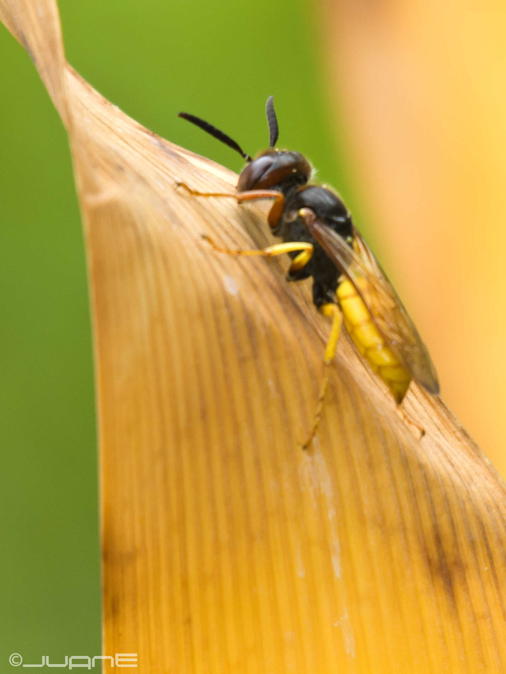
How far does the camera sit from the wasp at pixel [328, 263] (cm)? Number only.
3.4

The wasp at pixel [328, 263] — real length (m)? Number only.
0.016

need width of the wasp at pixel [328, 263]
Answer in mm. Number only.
3

